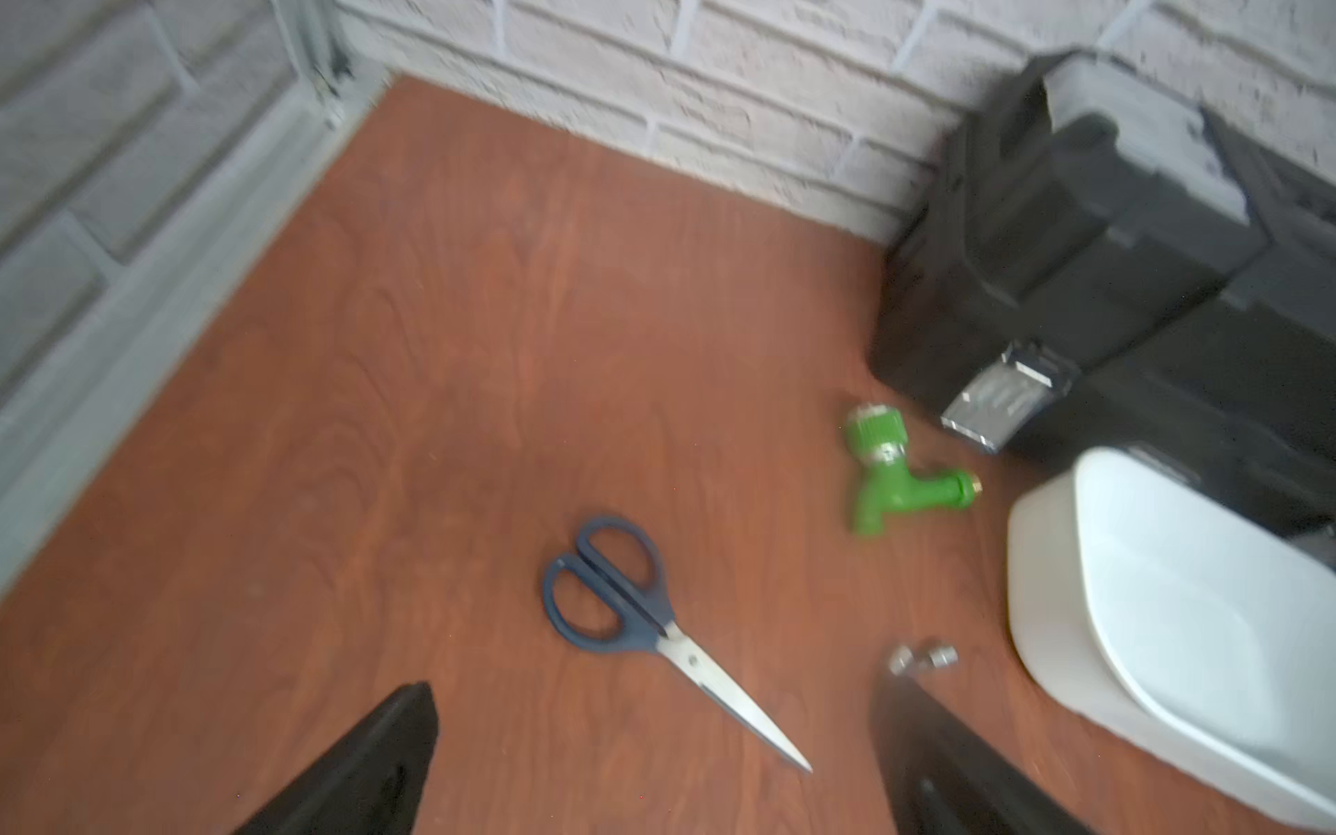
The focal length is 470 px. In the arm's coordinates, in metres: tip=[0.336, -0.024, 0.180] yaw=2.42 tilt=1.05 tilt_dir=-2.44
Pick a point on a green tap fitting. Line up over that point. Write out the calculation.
Green tap fitting: pixel (893, 491)
Where the gripper would land: (578, 721)
Offset right in the image ~ 0.195 m
Offset up in the image ~ 0.125 m
Image right, in the arm's axes = (cos(yaw), sin(yaw)) = (cos(2.42), sin(2.42)) = (-0.751, 0.661)
Image up, in the arm's axes = (-sin(yaw), cos(yaw)) = (-0.661, -0.751)
Move = offset right * image right + offset up * image up = 0.195 * (-0.751, 0.661) + 0.125 * (-0.661, -0.751) = (-0.229, 0.035) m
New position = tip + move = (0.336, -0.024) + (-0.229, 0.035) = (0.107, 0.011) m
Distance to move = sqrt((-0.229)**2 + 0.035**2) = 0.232 m
Already lined up (within 0.02 m)? 0.232 >= 0.02, so no
